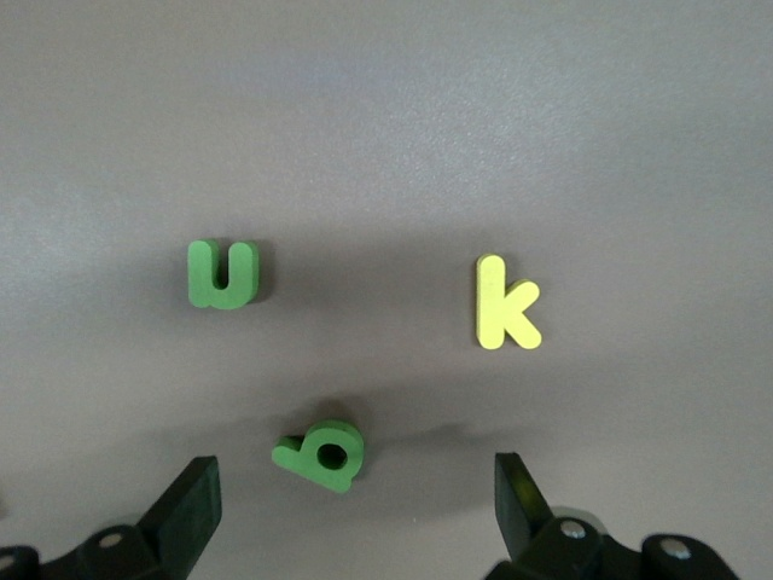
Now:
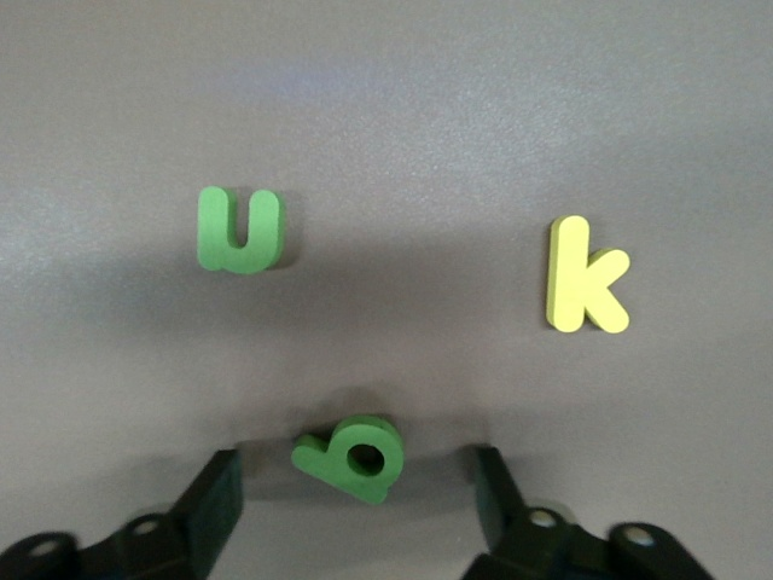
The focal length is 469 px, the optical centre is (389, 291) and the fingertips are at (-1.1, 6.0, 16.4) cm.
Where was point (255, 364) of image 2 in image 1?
[239, 380]
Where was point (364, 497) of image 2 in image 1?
[332, 486]
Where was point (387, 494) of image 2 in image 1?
[351, 483]
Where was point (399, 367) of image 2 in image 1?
[357, 380]
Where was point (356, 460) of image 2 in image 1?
[324, 457]
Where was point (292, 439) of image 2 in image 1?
[272, 440]
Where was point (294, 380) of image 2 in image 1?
[272, 392]
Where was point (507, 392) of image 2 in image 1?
[447, 397]
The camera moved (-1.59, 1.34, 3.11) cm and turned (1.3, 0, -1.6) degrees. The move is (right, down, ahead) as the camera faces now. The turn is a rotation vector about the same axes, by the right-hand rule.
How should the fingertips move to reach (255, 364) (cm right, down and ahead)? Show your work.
Same point in image 1: (239, 380)
Lens distortion: small
With the camera's turn undone = (239, 380) rotated by (-1.3, 0, 1.6) degrees = (236, 387)
Shift in y = 387 − 364 = 23 px
Pixels from centre = 387 − 291 = 96 px
Depth = (focal length × move down − pixels from centre × move ahead) ÷ shift = (469 × 1.34 − 96 × 3.11) ÷ 23 = (628.46 − 298.56) ÷ 23 = 329.9 ÷ 23 = 14.3 cm
Right of the camera = (x − centre x) × depth ÷ focal length = (255 − 389) × 14.3 ÷ 469 = -4.1 cm
Down from the camera = (y − centre y) × depth ÷ focal length = (364 − 291) × 14.3 ÷ 469 = 2.2 cm
Offset = (right, down, depth) − fingertips = (-4.1, 2.2, 14.3) − (-1.1, 6.0, 16.4) = (-3.0, -3.8, -2.1) cm
Would the fingertips close on that exact spot? no
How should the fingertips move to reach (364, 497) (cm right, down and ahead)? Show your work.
Same point in image 1: (332, 486)
Lens distortion: small
With the camera's turn undone = (332, 486) rotated by (-1.3, 0, 1.6) degrees = (326, 497)
Shift in x = 326 − 364 = -38 px
Pixels from centre = 326 − 389 = -63 px
Depth = (focal length × move right − pixels from centre × move ahead) ÷ shift = (469 × (-1.59) − (-63) × 3.11) ÷ (-38) = (-745.71 − (-195.93)) ÷ (-38) = -549.78 ÷ (-38) = 14.5 cm
Right of the camera = (x − centre x) × depth ÷ focal length = (364 − 389) × 14.5 ÷ 469 = -0.8 cm
Down from the camera = (y − centre y) × depth ÷ focal length = (497 − 291) × 14.5 ÷ 469 = 6.4 cm
Offset = (right, down, depth) − fingertips = (-0.8, 6.4, 14.5) − (-1.1, 6.0, 16.4) = (0.3, 0.4, -1.9) cm
Would the fingertips close on that exact spot? yes
